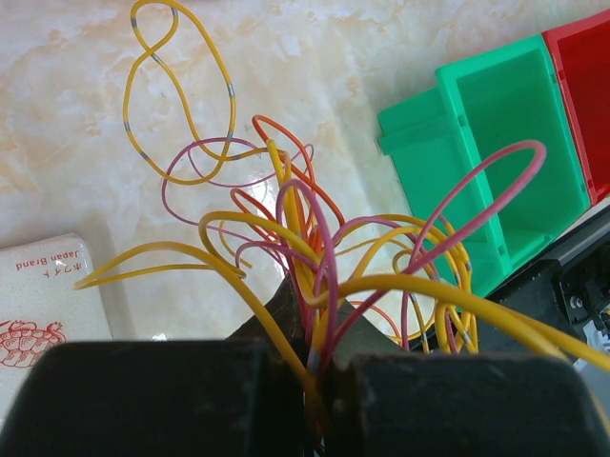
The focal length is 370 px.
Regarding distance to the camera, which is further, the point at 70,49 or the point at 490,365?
the point at 70,49

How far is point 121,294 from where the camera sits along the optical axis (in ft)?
0.691

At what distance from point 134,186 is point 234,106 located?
0.270 ft

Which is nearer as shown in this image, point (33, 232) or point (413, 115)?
point (33, 232)

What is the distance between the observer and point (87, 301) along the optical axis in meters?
0.179

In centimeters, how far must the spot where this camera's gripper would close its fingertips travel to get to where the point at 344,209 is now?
13.9

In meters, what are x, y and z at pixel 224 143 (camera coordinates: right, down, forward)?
(-0.055, -0.056, 0.241)

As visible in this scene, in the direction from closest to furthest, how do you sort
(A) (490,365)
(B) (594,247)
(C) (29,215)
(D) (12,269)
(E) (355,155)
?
1. (A) (490,365)
2. (D) (12,269)
3. (C) (29,215)
4. (E) (355,155)
5. (B) (594,247)

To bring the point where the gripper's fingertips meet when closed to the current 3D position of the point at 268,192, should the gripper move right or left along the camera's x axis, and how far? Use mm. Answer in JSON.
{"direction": "left", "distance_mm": 29}

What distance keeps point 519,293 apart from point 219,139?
327 millimetres

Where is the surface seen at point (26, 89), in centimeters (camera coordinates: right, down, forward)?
(-14.9, -7.4, 19.3)

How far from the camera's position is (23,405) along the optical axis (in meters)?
0.031

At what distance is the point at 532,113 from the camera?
0.974ft

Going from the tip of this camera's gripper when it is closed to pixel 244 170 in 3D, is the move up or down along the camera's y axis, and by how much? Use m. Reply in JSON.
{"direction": "up", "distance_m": 0.058}

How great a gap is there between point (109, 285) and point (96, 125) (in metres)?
0.090

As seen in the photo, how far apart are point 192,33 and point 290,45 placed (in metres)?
0.069

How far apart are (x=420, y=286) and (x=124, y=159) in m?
0.202

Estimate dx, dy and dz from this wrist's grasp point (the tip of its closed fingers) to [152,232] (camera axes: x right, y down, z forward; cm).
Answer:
(-9.4, -1.7, 7.0)

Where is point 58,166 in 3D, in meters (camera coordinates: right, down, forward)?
(-0.136, -0.034, 0.199)

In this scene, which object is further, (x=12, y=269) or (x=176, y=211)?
(x=176, y=211)

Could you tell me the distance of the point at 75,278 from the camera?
17.7 cm

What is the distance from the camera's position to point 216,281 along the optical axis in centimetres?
23.6

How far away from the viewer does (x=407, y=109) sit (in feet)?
0.884

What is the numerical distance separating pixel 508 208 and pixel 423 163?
5.11 inches

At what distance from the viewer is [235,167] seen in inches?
9.61

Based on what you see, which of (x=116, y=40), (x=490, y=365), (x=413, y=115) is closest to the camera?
(x=490, y=365)

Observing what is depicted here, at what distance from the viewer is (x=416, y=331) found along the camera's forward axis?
310 mm
